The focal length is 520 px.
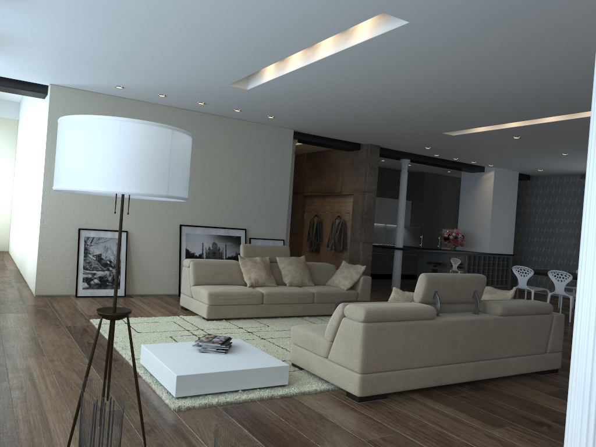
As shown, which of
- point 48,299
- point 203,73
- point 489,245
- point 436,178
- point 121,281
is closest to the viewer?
point 203,73

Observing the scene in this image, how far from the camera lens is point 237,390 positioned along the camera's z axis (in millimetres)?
3763

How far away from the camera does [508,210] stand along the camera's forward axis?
12.7 m

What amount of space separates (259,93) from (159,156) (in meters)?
4.61

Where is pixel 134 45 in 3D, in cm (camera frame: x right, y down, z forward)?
(-169, -184, 534)

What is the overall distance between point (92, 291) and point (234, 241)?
7.87 ft

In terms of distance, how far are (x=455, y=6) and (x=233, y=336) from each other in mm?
3805

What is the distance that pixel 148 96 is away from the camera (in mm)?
7601

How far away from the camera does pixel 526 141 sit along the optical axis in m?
8.92

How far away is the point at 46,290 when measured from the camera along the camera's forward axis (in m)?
7.34

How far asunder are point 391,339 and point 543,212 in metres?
10.9

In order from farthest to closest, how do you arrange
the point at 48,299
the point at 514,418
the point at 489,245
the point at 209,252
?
1. the point at 489,245
2. the point at 209,252
3. the point at 48,299
4. the point at 514,418

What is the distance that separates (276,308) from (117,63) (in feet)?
11.7

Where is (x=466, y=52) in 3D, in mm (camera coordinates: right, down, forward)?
(1572, -1599, 4815)

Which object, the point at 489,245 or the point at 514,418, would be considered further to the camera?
the point at 489,245

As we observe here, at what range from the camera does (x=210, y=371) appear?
368 cm

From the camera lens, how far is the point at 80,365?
4.21 metres

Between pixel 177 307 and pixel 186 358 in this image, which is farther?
pixel 177 307

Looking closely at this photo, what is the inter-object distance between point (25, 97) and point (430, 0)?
10678 mm

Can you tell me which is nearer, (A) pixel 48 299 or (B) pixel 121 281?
(A) pixel 48 299

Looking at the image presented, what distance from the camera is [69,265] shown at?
7.49 meters

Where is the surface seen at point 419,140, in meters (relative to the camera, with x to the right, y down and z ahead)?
(2.26, -1.54, 9.56)

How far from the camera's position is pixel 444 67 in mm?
5296
